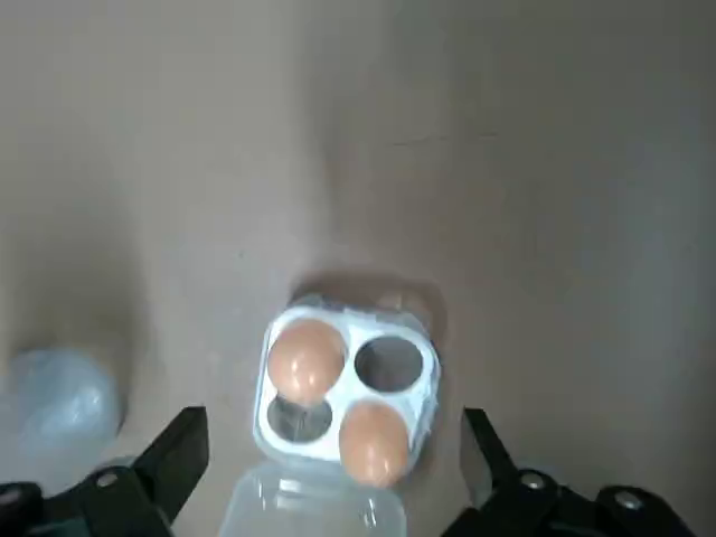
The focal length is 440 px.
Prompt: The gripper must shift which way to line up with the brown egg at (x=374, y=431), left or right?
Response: From what I can see, right.

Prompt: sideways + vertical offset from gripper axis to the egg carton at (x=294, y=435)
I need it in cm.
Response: Shift 4 cm to the left and 7 cm down.

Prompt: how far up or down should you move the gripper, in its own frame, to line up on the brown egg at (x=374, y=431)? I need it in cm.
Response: The TCP, moving up or down in gripper coordinates to center on the brown egg at (x=374, y=431), needs to go 5 cm down.

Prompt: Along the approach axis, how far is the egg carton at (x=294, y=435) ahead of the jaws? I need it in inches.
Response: Approximately 5 in.

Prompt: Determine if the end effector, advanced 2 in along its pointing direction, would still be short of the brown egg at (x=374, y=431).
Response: Yes.

